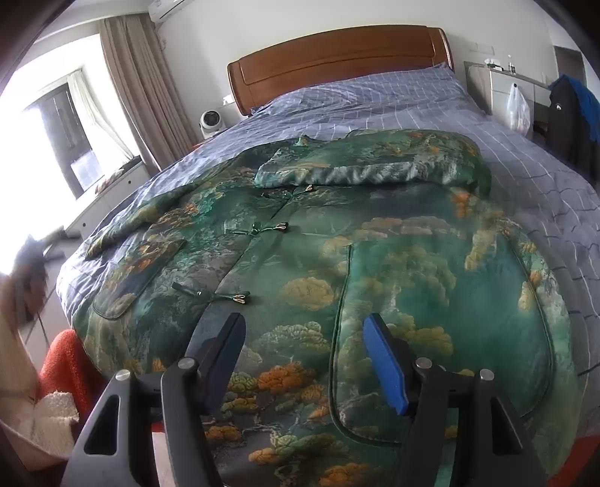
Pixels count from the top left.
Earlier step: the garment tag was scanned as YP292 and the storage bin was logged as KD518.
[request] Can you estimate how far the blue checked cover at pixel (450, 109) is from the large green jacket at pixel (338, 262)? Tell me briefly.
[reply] Roughly 975 mm in a straight line.
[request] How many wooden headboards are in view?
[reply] There is one wooden headboard.
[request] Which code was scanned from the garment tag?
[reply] The garment tag was scanned as YP292.
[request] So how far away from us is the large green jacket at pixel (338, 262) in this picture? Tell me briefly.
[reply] Roughly 182 mm from the viewpoint.
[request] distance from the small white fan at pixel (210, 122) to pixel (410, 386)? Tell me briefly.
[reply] Estimated: 2426 mm.
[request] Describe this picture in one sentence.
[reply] A green patterned jacket is spread out on a bed with a wooden headboard in a bright bedroom, with black gripper fingers in the foreground.
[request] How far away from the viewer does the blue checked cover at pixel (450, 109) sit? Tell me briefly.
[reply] Roughly 662 mm.
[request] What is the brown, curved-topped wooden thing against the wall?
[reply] A bed headboard
